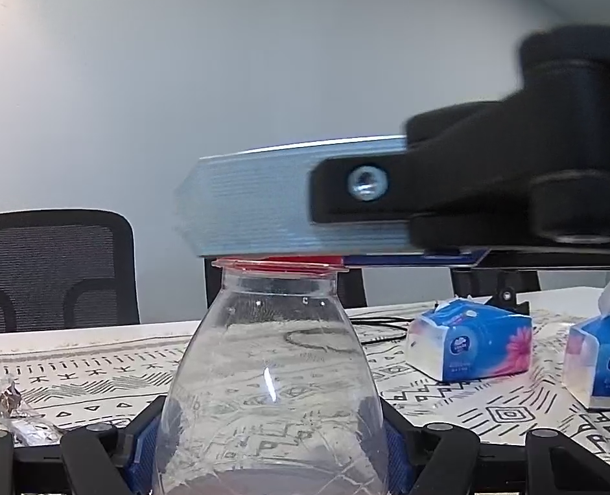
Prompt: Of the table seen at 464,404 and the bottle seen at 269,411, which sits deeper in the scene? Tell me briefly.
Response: My answer is the table.

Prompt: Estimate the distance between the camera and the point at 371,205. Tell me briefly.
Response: It's roughly 7.9 centimetres from the lens.

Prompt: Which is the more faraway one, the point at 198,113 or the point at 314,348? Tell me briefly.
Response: Farther: the point at 198,113

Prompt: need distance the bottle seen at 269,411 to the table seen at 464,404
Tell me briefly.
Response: approx 40.2 centimetres

